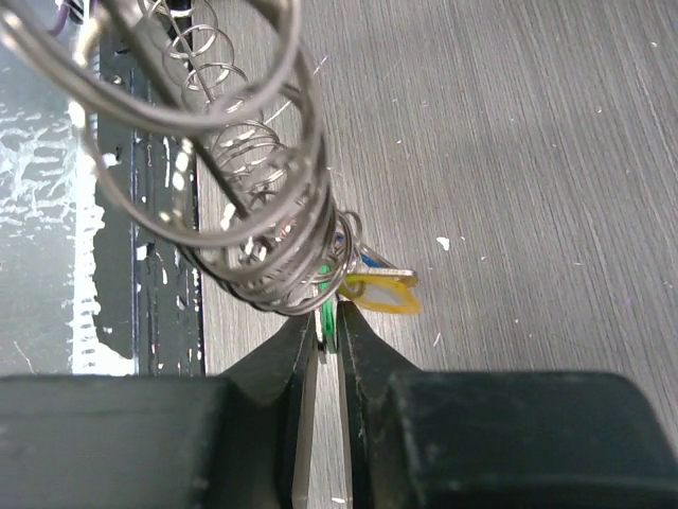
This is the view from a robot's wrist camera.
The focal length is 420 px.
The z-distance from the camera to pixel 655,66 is 26.5cm.
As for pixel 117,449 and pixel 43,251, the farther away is pixel 43,251.
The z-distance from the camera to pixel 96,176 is 38.8cm.
